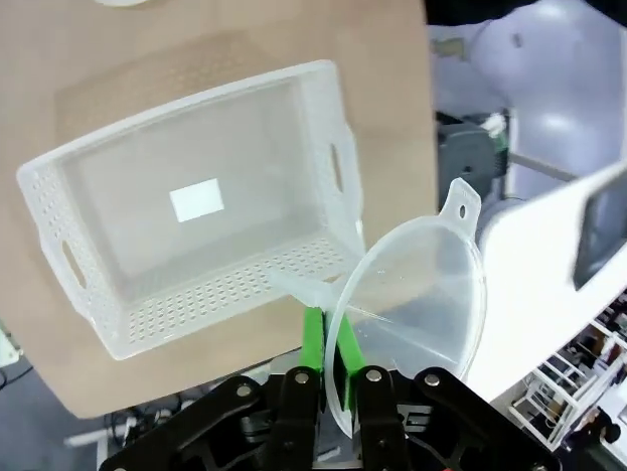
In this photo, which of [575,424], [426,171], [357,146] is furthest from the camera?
[575,424]

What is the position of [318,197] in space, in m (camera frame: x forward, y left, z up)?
(0.427, -0.006, 0.045)

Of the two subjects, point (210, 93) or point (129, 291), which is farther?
point (129, 291)

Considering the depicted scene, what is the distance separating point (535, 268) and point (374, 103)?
564mm

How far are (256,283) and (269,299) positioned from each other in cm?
2.8

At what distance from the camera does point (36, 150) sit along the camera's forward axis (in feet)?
0.931

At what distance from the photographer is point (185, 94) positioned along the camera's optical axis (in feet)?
1.067

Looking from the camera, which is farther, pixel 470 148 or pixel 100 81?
pixel 470 148

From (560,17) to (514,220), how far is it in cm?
190.7

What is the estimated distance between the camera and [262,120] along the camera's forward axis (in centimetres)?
36.6

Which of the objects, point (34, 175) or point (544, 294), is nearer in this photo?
point (34, 175)

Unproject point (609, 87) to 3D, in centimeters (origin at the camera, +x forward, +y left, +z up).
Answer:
(194.3, -226.4, 115.3)

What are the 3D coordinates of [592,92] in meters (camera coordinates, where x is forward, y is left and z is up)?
(1.869, -1.953, 1.019)

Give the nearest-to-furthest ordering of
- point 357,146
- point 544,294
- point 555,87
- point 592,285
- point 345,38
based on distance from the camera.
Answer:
point 345,38 → point 357,146 → point 544,294 → point 592,285 → point 555,87

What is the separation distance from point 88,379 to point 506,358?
2.991 ft

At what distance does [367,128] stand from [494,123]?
1.345m

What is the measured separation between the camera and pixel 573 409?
7.451 ft

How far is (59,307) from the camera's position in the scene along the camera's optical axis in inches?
13.77

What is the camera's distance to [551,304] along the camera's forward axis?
0.804 meters

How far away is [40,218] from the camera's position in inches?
9.99

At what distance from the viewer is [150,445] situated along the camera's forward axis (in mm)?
73

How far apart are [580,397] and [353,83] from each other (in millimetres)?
3452

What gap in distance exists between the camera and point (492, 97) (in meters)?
1.540
